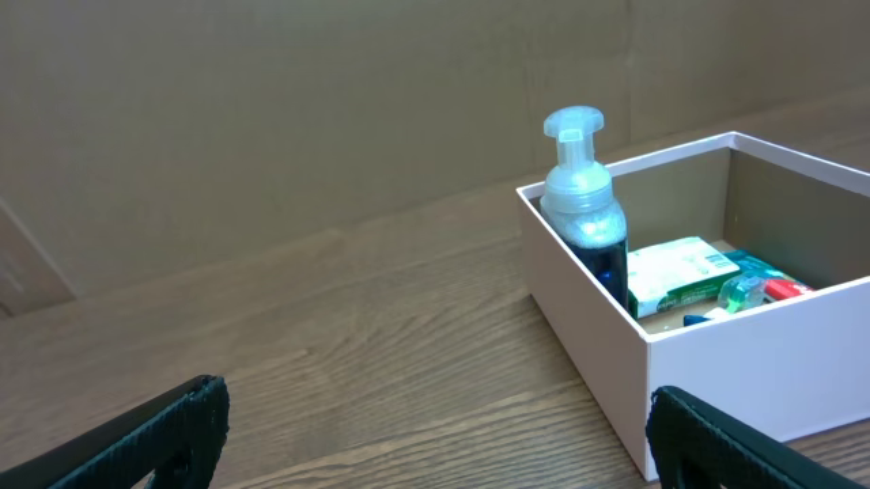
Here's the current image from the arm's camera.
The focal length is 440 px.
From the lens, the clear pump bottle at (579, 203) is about 277 mm away.
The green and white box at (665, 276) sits 331 mm from the camera.
